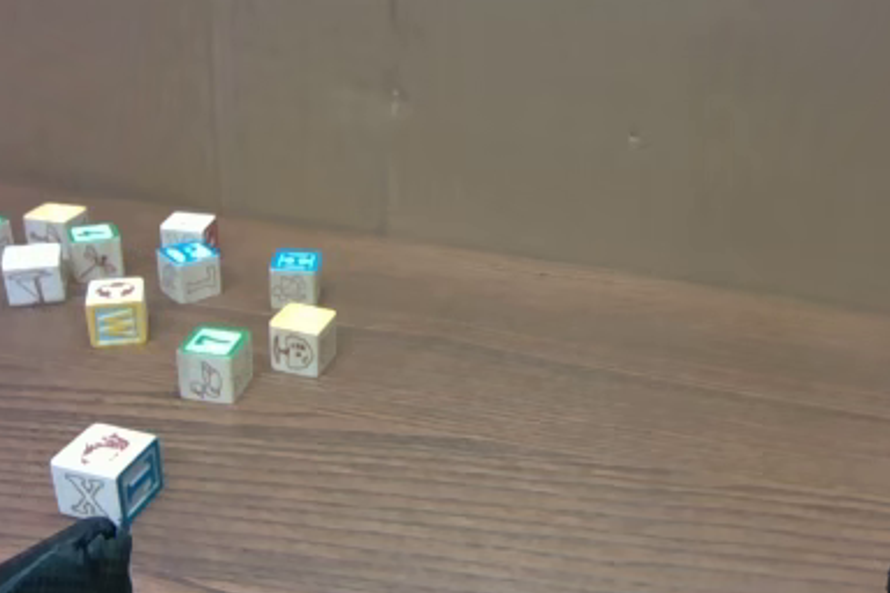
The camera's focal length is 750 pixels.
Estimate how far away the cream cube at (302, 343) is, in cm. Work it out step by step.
Actual span ≈ 4.1 cm
Edges: (302, 304), (302, 374)
Apparent span = 374 − 304 = 70 px
Depth = focal length × actual span ÷ apparent span = 750 × 4.1 ÷ 70 = 43.9 cm
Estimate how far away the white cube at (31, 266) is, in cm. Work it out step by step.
Actual span ≈ 3.8 cm
Edges: (29, 244), (35, 304)
Apparent span = √((35 − 29)² + (304 − 244)²) = 60 px
Depth = focal length × actual span ÷ apparent span = 750 × 3.8 ÷ 60 = 47.5 cm
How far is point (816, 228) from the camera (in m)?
0.613
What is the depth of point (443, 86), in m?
0.593
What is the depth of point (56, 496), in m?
0.325
